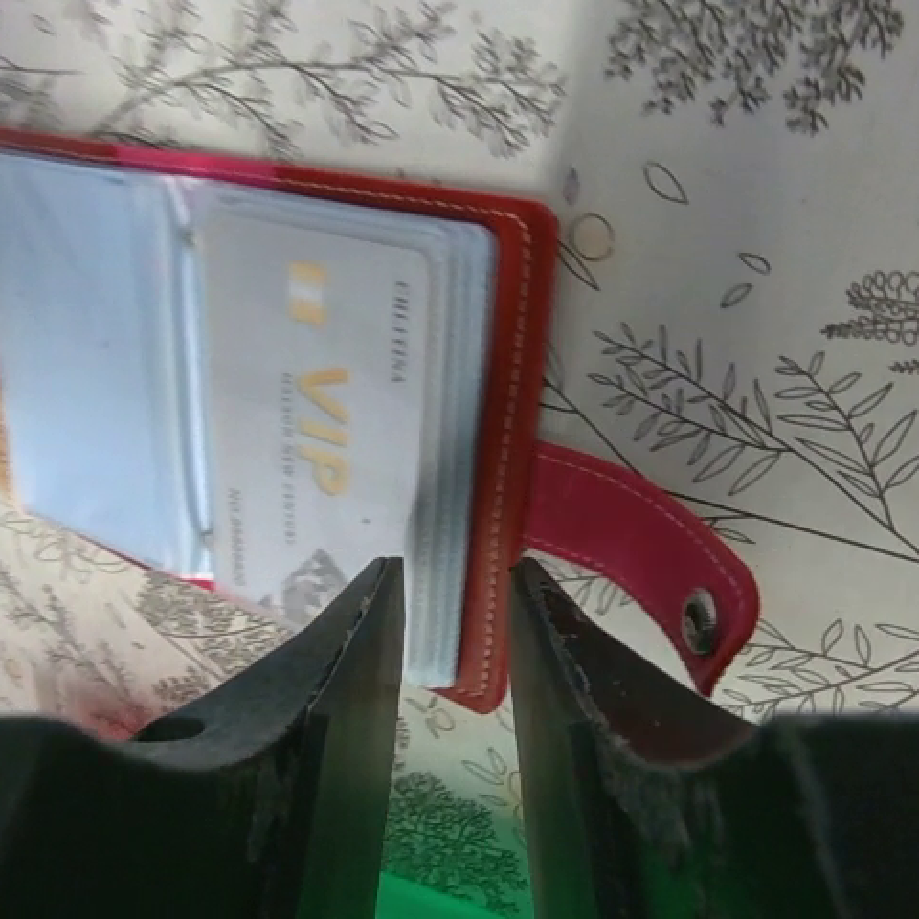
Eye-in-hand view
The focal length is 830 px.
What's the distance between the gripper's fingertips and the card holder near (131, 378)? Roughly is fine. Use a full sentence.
The gap between the jaw tips and the card holder near (131, 378) is about 9 centimeters.
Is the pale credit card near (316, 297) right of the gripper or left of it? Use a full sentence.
Measured against the claw, the pale credit card near (316, 297) lies left.
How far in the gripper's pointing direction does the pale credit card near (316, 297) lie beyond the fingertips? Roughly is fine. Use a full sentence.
Moving straight along its axis, the tool tip reaches the level of the pale credit card near (316, 297) after 4 centimeters.
